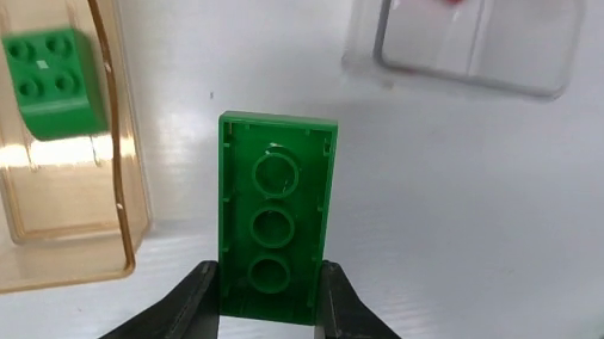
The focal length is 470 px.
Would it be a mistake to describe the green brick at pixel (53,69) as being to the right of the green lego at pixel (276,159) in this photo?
Yes.
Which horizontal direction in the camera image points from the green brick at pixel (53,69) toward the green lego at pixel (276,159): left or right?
Right.
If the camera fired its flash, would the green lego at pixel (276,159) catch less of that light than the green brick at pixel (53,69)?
No.
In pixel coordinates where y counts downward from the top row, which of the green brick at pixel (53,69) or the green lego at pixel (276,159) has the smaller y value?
The green brick.
